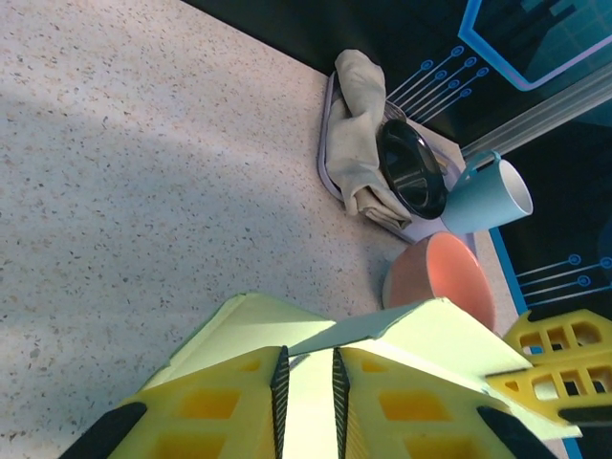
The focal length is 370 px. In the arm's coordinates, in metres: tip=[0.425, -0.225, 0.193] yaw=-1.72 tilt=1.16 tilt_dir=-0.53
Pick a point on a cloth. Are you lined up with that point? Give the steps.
Cloth: pixel (359, 124)
Spot straight below the gripper: (111, 412)
Error right in the image ≈ 0.166 m
Error up in the image ≈ 0.296 m
Image right, in the arm's axes = (cos(yaw), sin(yaw)) = (cos(-1.72), sin(-1.72)) = (-0.149, -0.989)
Image up, in the arm's axes = (-sin(yaw), cos(yaw)) = (0.989, -0.149)
Move = error right * image right + error up * image up = 0.166 * (-0.149, -0.989) + 0.296 * (0.989, -0.149) = (0.268, -0.208) m
New position = tip + move = (0.425, -0.225) + (0.268, -0.208) = (0.693, -0.433) m
Length of the move = sqrt(0.268^2 + (-0.208)^2) = 0.339 m
Lined up (within 0.02 m)? 0.339 >= 0.02, so no
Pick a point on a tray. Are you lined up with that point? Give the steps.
Tray: pixel (323, 146)
Spot straight below the gripper: (111, 412)
Error right in the image ≈ 0.146 m
Error up in the image ≈ 0.278 m
Image right, in the arm's axes = (cos(yaw), sin(yaw)) = (cos(-1.72), sin(-1.72)) = (-0.149, -0.989)
Image up, in the arm's axes = (-sin(yaw), cos(yaw)) = (0.989, -0.149)
Move = error right * image right + error up * image up = 0.146 * (-0.149, -0.989) + 0.278 * (0.989, -0.149) = (0.253, -0.186) m
New position = tip + move = (0.425, -0.225) + (0.253, -0.186) = (0.678, -0.411) m
Length of the move = sqrt(0.253^2 + (-0.186)^2) = 0.314 m
Lined up (within 0.02 m)? 0.314 >= 0.02, so no
